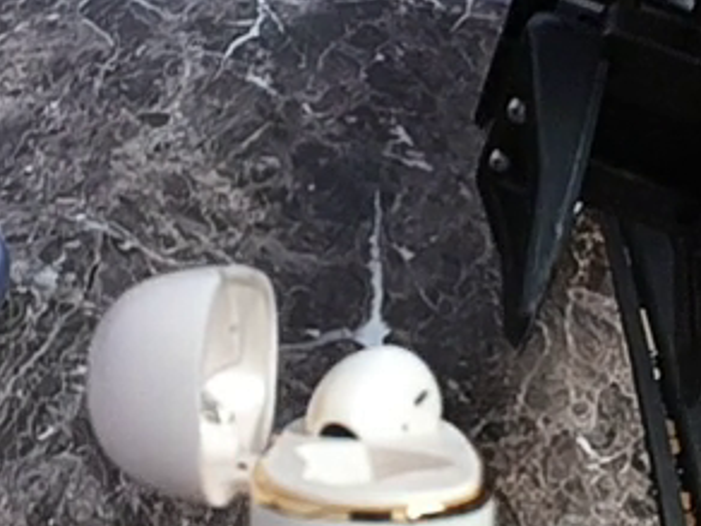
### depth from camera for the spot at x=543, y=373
Roughly 0.328 m.

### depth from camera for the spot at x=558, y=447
Roughly 0.299 m.

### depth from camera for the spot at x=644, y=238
Roughly 0.414 m.

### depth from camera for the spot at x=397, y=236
Roughly 0.382 m.

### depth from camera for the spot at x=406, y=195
Roughly 0.410 m.

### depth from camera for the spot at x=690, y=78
Roughly 0.199 m.

